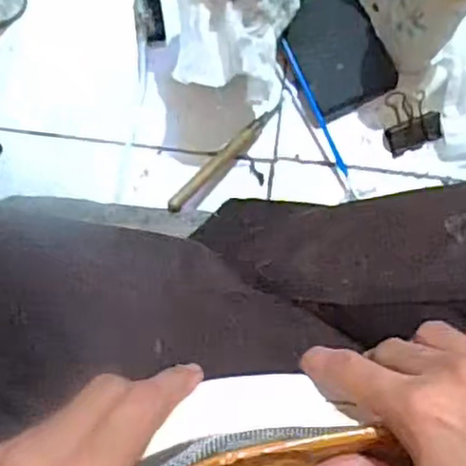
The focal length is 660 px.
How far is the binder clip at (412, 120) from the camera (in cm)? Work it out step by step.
Endpoints: (399, 91), (399, 157)
True size ~ 5.0 cm
Size in the image = 157 - 91 = 66 px
Distance from the camera = focal length * true size / size in the image = 660 * 5.0 / 66 = 50.0 cm
